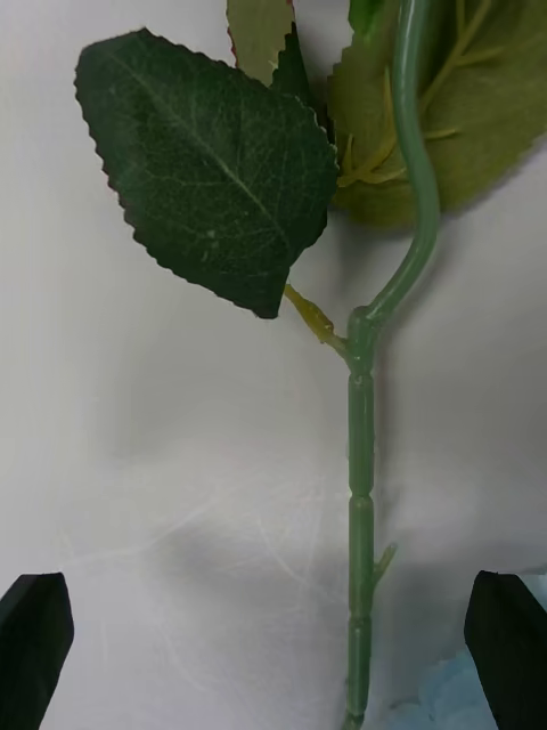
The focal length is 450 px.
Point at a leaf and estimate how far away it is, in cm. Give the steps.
Location: (219, 178)
Endpoints: (148, 248), (237, 70)
Span in the image = sqrt((237 - 148)^2 + (248 - 70)^2) = 199 px
Actual span ≈ 3.1 cm
Distance from the camera = focal length * actual span / span in the image = 450 * 3.1 / 199 = 7.0 cm
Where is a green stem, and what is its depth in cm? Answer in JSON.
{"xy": [364, 327], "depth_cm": 9.7}
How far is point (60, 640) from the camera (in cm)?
9.9
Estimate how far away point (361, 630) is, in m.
0.124
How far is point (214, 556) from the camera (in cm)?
13.3
